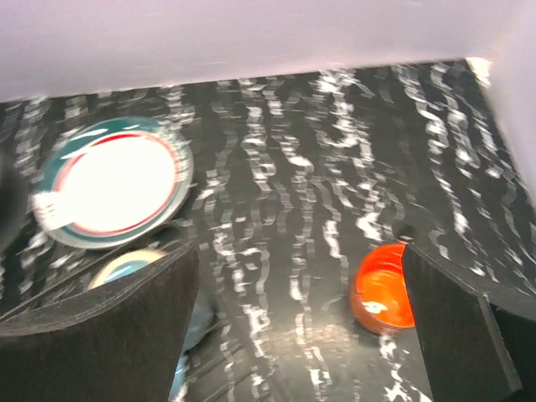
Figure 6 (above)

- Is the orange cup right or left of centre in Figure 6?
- right
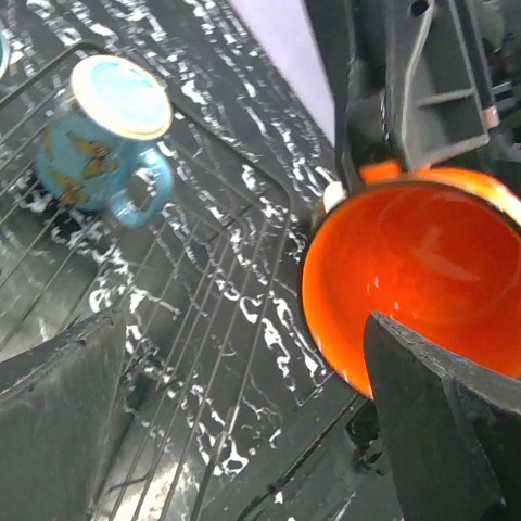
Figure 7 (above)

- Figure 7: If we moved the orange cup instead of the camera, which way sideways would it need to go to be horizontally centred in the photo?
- left
